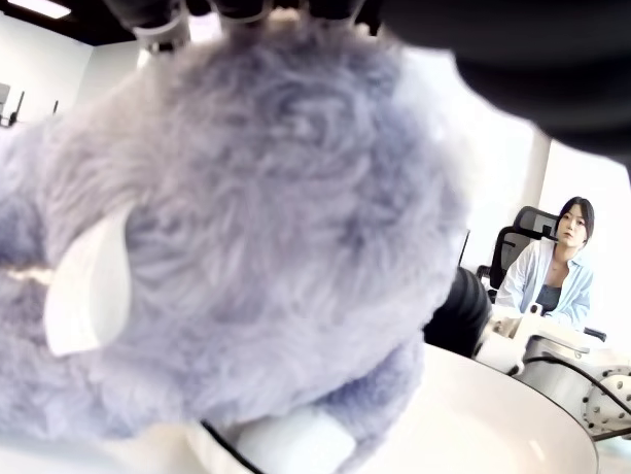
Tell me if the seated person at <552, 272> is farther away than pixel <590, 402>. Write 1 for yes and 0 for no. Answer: 1
